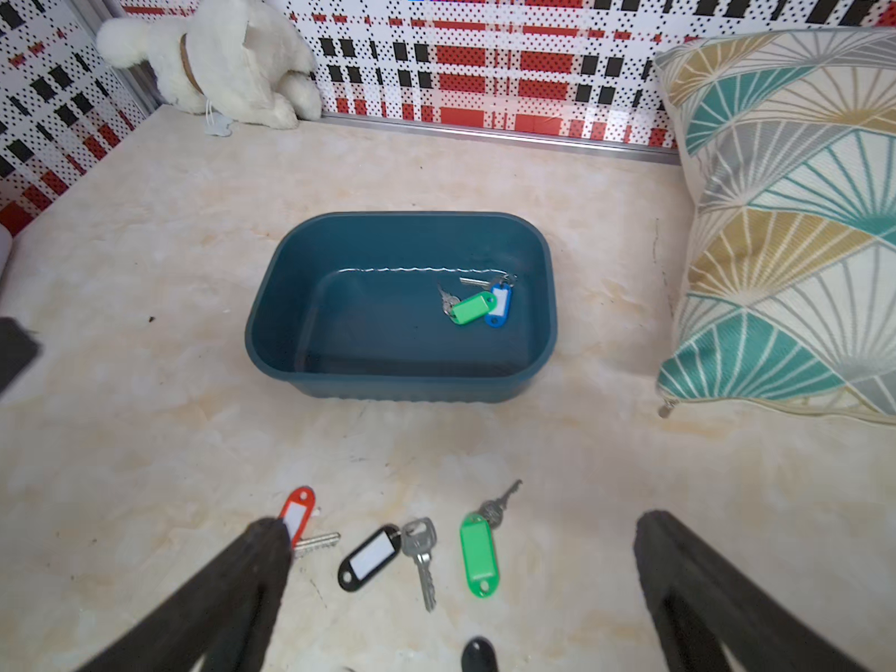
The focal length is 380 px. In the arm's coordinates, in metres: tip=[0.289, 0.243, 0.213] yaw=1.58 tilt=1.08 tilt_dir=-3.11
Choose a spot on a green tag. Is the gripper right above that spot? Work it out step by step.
Green tag: pixel (475, 535)
Where the gripper would land: (477, 592)
Gap right in the image ≈ -0.001 m
Gap up in the image ≈ 0.033 m
Image right, in the arm's axes = (cos(yaw), sin(yaw)) = (cos(1.58), sin(1.58)) = (-0.009, 1.000)
Image up, in the arm's axes = (-sin(yaw), cos(yaw)) = (-1.000, -0.009)
Move = gap right × image right + gap up × image up = -0.001 × (-0.009, 1.000) + 0.033 × (-1.000, -0.009) = (-0.033, -0.001) m
New position = tip + move = (0.289, 0.243) + (-0.033, -0.001) = (0.256, 0.242) m
Distance to move = √((-0.033)² + (-0.001)²) = 0.033 m
Lined up (within 0.02 m)? 0.033 ≥ 0.02, so no
